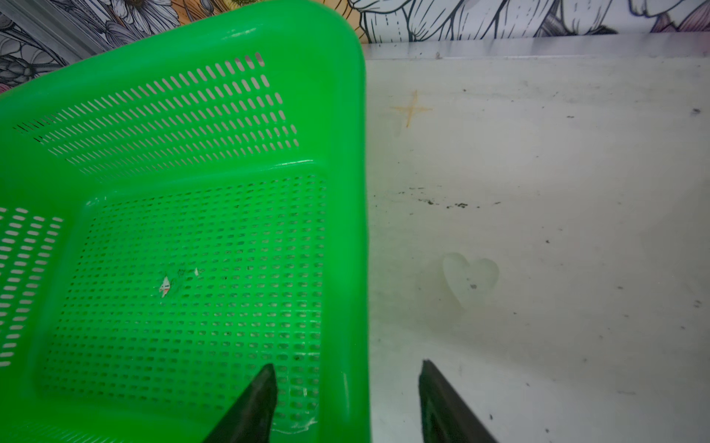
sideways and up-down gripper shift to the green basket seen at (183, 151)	left: 14.1 cm, up: 5.1 cm
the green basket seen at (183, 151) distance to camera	21.6 cm
